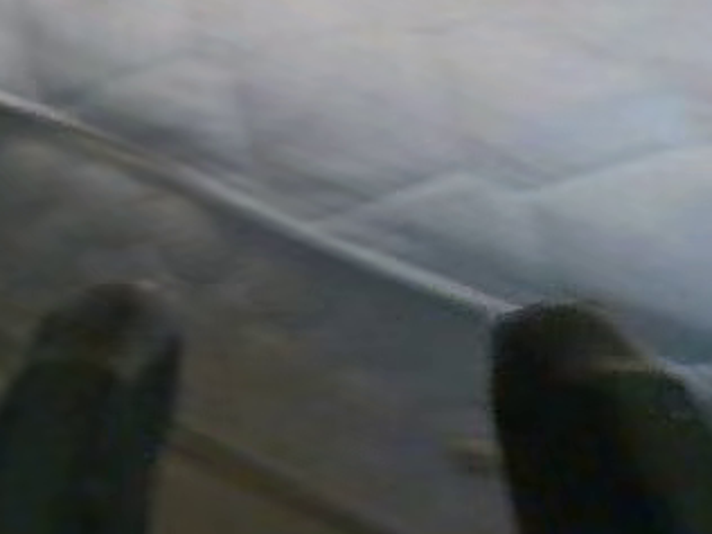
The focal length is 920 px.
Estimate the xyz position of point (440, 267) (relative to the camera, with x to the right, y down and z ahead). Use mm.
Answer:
(40, 0, 459)

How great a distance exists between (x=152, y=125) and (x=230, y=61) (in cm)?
6.6

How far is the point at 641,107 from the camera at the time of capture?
0.475 m

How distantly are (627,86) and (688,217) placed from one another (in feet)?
0.286

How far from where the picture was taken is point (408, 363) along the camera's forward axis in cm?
49.3

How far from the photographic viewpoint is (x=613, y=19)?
53.5cm

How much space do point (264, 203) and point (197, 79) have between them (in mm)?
85

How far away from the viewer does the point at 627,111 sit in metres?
0.473

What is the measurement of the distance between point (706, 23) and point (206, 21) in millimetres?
284

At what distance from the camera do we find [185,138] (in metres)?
0.538

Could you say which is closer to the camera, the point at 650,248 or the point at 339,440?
the point at 650,248

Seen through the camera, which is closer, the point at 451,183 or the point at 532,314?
the point at 532,314

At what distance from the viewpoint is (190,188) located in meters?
0.542

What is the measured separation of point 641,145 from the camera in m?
0.457

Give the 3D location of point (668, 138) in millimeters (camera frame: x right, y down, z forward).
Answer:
(148, -61, 459)

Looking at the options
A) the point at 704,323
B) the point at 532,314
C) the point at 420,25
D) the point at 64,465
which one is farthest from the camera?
the point at 420,25

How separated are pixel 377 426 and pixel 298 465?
90 millimetres

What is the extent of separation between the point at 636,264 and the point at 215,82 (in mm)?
248

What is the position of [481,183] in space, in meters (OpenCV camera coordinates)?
(0.060, -0.040, 0.461)

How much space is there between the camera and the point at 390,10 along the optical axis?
0.539m

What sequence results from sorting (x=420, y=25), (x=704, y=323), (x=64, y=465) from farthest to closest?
(x=420, y=25), (x=704, y=323), (x=64, y=465)

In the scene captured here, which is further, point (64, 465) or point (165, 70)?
point (165, 70)

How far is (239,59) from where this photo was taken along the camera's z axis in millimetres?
521
